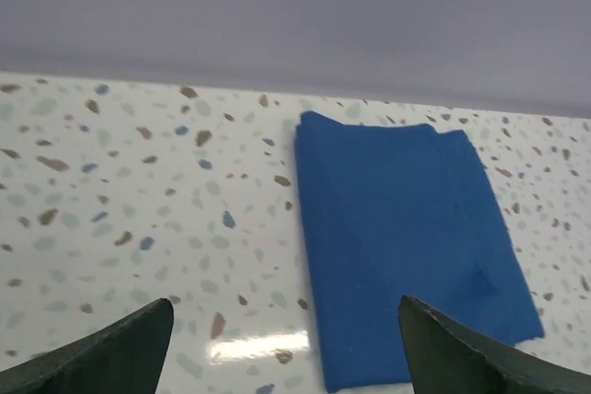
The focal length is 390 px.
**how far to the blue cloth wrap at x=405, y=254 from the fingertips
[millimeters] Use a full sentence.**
The straight-line distance between the gripper tips and the blue cloth wrap at x=405, y=254 is 347 mm.

